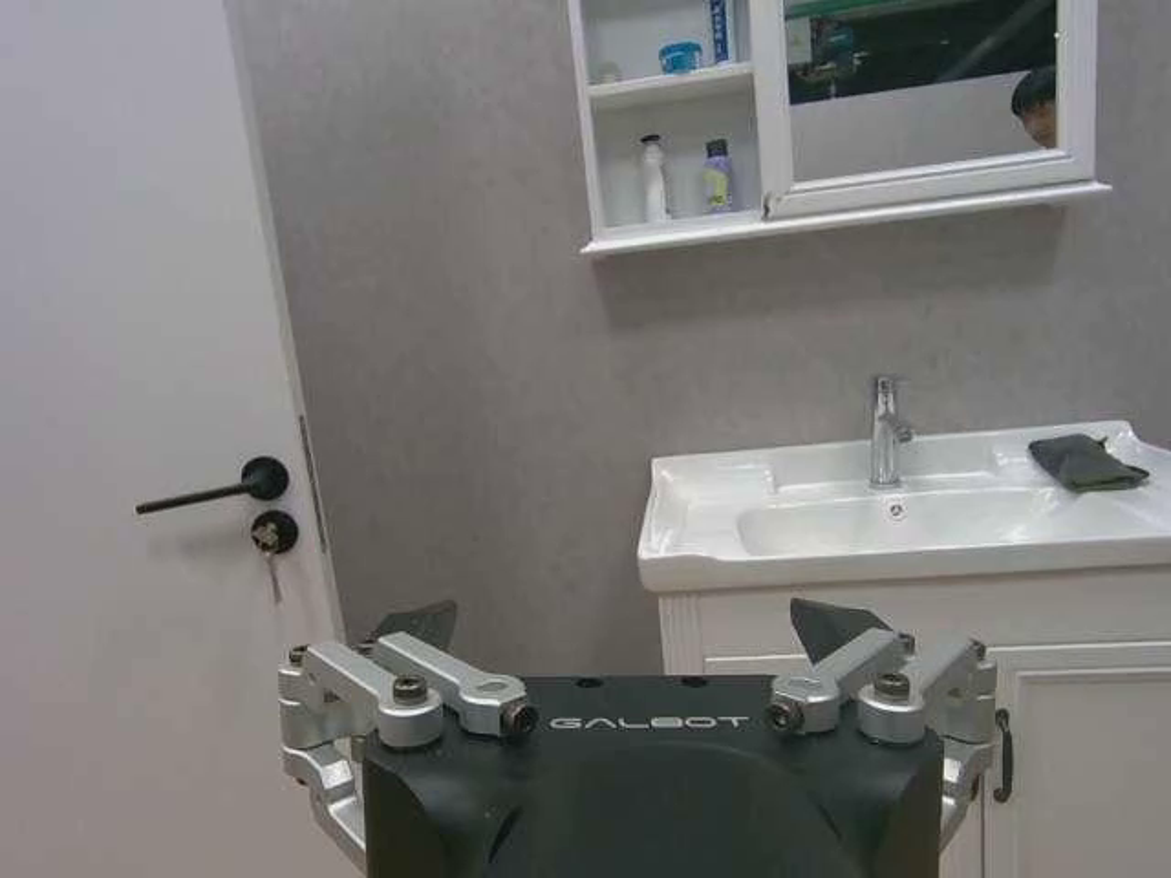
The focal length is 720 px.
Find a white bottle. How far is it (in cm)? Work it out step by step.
Pixel: (652, 145)
Edge pixels: (651, 136), (658, 221)
Size in the image = √((658 − 651)² + (221 − 136)²) = 85 px
Actual size ≈ 14.3 cm
Depth = focal length × actual size / size in the image = 720 × 14.3 / 85 = 121.1 cm
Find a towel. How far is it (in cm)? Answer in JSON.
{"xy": [1080, 461], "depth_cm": 109.8}
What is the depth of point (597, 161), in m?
1.148
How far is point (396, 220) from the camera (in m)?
1.300
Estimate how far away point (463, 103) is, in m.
1.243
